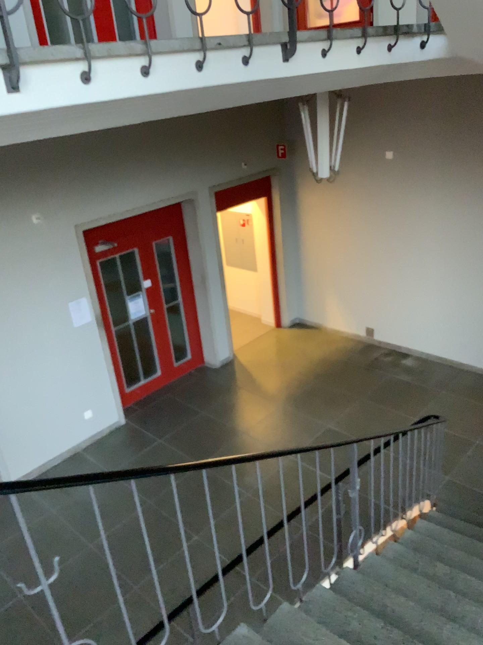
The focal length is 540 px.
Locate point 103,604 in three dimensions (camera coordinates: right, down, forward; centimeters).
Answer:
(-104, 219, 408)

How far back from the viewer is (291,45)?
2.74 meters

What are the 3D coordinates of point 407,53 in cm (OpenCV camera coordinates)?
(100, -158, 324)

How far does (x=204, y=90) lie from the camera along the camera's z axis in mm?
2508

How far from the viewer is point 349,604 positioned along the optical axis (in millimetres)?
2811

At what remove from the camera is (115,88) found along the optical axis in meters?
2.18

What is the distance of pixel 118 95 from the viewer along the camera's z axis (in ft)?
7.19

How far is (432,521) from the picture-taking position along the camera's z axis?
4.16 meters

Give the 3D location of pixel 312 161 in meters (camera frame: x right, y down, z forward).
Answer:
(0.65, -1.41, 4.93)

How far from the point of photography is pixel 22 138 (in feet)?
7.19

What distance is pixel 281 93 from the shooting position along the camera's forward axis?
9.96 ft

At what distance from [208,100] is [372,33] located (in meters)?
1.16

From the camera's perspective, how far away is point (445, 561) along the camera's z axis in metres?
3.51

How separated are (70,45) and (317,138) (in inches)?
124
